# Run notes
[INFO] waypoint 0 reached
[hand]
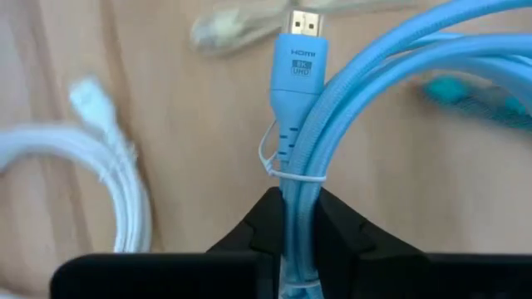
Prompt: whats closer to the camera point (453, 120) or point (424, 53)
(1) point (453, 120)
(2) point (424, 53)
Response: (2)

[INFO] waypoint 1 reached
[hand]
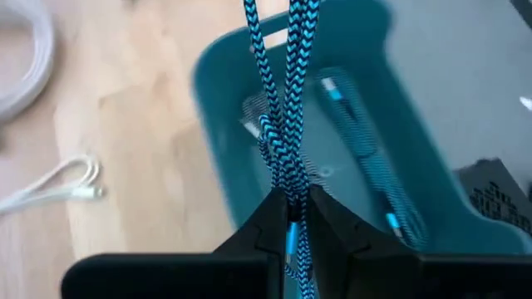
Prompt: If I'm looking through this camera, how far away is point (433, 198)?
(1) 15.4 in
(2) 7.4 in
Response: (2)

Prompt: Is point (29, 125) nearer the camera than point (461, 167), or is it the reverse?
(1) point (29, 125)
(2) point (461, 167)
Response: (2)

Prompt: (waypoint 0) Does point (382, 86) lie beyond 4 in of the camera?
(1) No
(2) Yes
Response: (1)

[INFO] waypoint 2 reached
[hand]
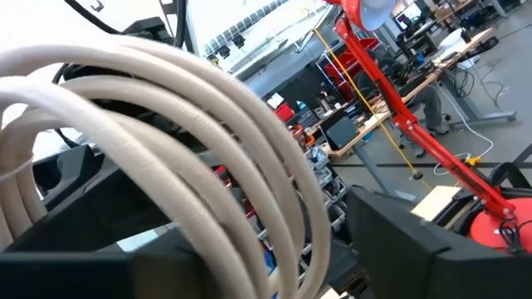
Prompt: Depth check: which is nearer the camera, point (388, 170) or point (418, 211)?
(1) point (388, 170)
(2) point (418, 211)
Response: (2)

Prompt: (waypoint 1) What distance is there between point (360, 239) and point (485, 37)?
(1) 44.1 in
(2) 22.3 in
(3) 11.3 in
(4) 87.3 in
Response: (3)

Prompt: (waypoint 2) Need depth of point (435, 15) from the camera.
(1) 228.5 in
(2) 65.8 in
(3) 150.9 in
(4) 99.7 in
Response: (3)

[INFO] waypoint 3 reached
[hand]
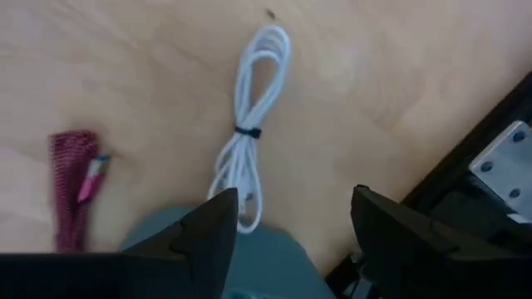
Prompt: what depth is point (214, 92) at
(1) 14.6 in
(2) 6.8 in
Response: (2)

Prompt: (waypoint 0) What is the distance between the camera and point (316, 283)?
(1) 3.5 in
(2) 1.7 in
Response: (1)

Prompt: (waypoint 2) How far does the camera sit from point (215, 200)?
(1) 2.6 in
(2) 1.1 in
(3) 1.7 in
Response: (1)

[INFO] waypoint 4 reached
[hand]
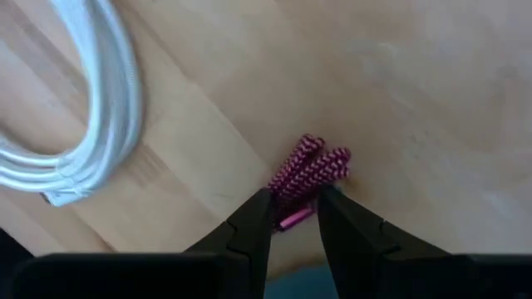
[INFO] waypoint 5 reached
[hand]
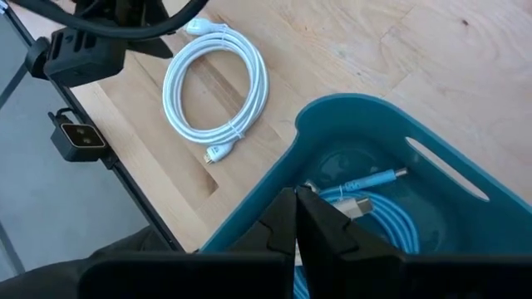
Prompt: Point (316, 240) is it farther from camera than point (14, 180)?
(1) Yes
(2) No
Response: (2)

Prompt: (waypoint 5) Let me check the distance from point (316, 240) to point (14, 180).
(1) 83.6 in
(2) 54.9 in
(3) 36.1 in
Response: (1)

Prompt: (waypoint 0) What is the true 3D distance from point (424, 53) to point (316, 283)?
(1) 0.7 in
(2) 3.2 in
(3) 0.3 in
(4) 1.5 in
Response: (2)

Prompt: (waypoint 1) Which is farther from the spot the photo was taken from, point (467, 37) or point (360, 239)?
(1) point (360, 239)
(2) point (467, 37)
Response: (2)

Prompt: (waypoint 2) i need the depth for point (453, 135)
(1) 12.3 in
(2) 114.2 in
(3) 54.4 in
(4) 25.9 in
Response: (2)

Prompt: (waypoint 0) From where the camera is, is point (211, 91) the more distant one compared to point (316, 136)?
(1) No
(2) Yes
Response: (2)

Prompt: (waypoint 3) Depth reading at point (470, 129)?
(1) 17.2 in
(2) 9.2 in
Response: (2)

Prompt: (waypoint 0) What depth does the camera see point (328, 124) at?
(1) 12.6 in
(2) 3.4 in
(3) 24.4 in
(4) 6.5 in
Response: (2)

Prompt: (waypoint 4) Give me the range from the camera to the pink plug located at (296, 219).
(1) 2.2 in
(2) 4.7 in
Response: (2)

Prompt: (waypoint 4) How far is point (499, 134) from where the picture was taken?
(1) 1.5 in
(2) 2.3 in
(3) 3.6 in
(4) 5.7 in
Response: (3)

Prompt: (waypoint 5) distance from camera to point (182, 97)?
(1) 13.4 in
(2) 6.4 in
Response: (1)

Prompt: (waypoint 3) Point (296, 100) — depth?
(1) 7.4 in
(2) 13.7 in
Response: (1)

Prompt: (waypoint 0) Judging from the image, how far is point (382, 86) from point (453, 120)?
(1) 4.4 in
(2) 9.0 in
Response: (1)

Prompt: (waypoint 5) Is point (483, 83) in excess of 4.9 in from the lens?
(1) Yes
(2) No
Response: (1)

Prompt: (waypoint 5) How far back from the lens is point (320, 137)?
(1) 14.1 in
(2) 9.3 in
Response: (2)

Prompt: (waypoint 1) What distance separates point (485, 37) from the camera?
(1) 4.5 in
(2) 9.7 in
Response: (2)

